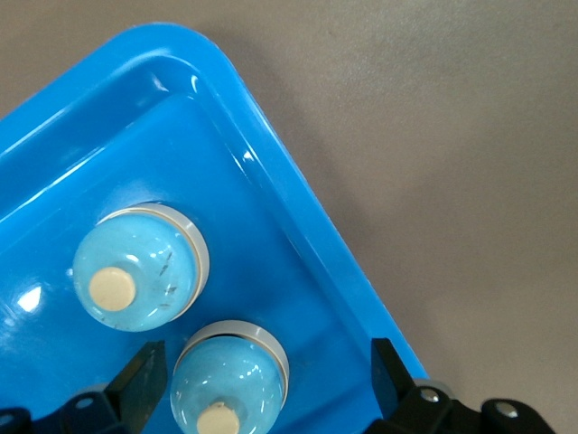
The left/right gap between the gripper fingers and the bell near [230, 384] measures 0.7 inches left.
